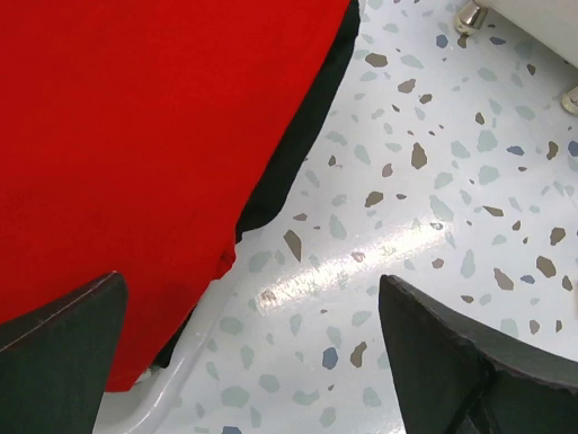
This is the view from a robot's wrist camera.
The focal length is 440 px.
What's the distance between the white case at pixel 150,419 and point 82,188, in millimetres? 120 mm.
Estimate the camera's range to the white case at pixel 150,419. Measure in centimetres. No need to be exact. 22 cm.
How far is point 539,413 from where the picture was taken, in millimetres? 63 mm.
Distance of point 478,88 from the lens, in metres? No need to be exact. 0.41 m.
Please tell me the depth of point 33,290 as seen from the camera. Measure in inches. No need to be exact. 7 in.
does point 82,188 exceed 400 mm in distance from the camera No.
